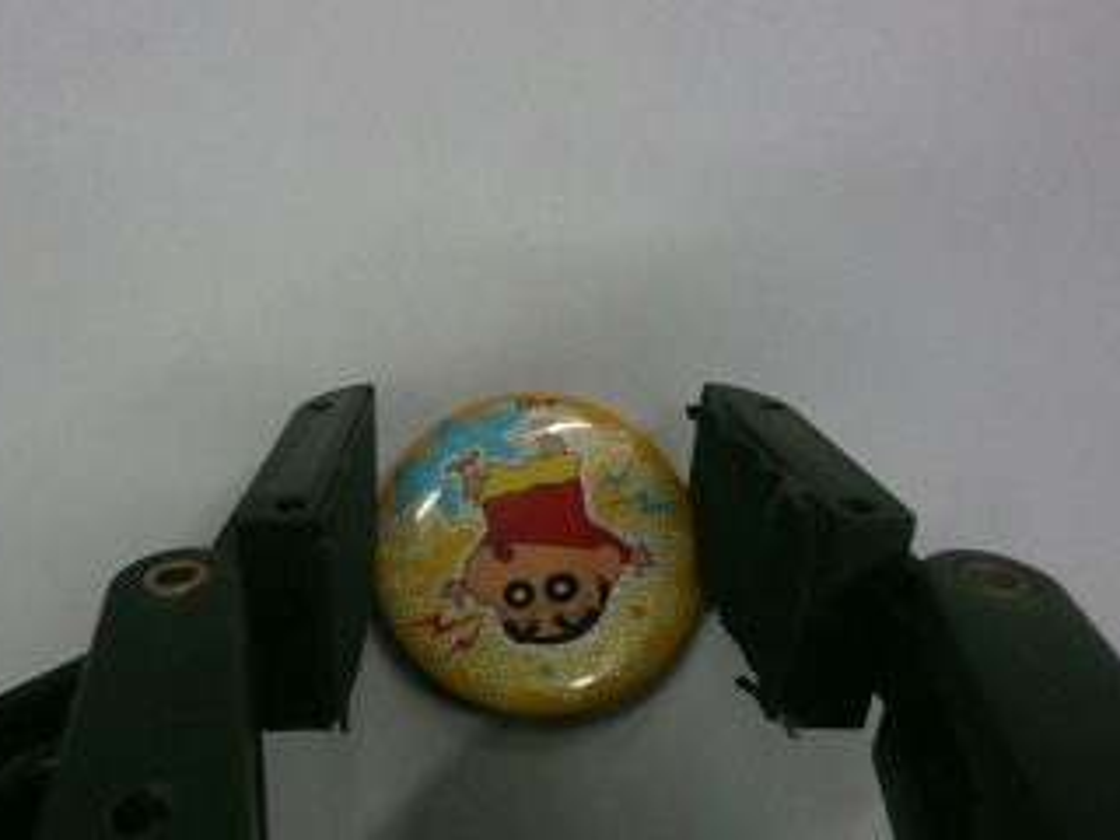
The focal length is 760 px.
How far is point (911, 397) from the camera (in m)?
0.117
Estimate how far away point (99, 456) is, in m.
0.121
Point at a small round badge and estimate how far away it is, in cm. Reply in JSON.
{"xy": [533, 516], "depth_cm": 9.0}
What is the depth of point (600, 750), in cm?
10.1
